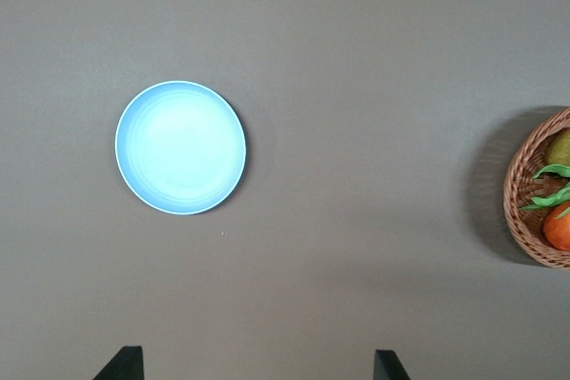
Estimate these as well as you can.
width of the plate located at (181, 149)? No need to be exact. Around 8in across.
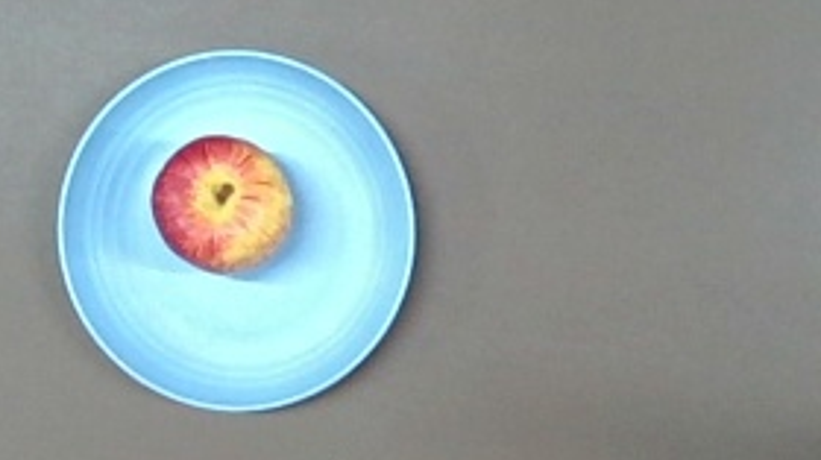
width of the apple located at (218, 200)? No need to be exact. Around 3in across.
